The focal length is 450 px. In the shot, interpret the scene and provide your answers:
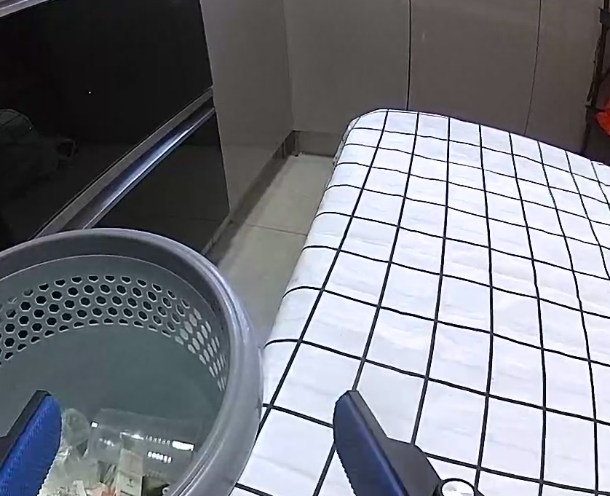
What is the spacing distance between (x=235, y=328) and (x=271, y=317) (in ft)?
2.128

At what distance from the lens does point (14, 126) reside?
0.376 metres

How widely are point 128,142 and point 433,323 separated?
490 millimetres

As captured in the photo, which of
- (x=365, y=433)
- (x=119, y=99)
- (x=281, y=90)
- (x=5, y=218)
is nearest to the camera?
(x=365, y=433)

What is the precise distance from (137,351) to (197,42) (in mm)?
587

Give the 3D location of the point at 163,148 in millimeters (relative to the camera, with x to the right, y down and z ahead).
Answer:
(-219, -162, 677)

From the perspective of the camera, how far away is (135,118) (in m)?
0.588

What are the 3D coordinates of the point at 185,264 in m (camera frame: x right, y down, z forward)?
(-0.076, 0.010, 0.280)

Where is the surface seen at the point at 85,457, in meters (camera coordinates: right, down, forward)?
(-0.198, 0.196, 0.347)

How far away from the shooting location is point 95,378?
1.189ft

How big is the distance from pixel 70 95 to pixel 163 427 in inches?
15.23

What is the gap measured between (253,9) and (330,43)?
298 millimetres

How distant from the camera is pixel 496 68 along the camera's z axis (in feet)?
3.520

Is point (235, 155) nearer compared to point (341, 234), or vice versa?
point (341, 234)

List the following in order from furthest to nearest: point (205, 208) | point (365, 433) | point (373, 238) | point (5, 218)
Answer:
point (205, 208) → point (5, 218) → point (373, 238) → point (365, 433)

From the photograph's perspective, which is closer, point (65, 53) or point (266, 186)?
point (65, 53)

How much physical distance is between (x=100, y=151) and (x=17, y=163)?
142 mm

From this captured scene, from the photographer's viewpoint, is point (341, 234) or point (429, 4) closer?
point (341, 234)

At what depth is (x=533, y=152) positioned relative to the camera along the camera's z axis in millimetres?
474

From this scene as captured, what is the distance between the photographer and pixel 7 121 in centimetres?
36.6

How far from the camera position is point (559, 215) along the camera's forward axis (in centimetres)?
38.5

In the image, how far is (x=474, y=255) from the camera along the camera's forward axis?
1.090 ft

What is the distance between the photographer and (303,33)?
117.3cm
